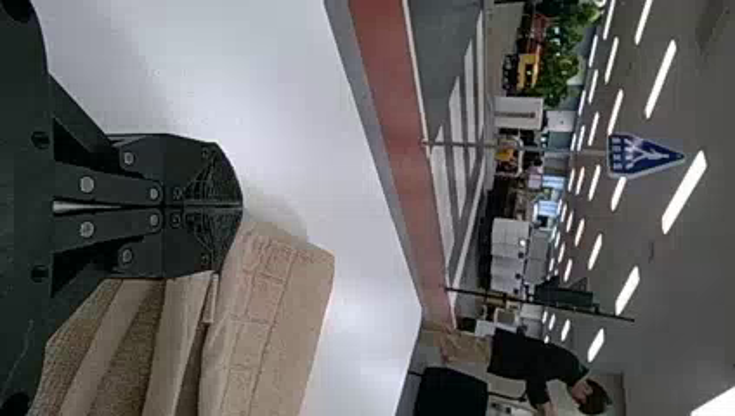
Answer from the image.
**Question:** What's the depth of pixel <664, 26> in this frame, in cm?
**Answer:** Estimated at 578 cm.

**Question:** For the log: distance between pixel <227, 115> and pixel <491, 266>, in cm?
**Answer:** It's about 865 cm.

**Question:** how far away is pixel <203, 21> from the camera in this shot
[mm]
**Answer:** Roughly 241 mm.

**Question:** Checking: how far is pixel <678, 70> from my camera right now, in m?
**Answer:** It's about 5.05 m away.

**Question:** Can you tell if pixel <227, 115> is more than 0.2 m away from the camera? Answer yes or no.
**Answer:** Yes.

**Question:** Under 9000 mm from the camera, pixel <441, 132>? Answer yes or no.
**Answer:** Yes.

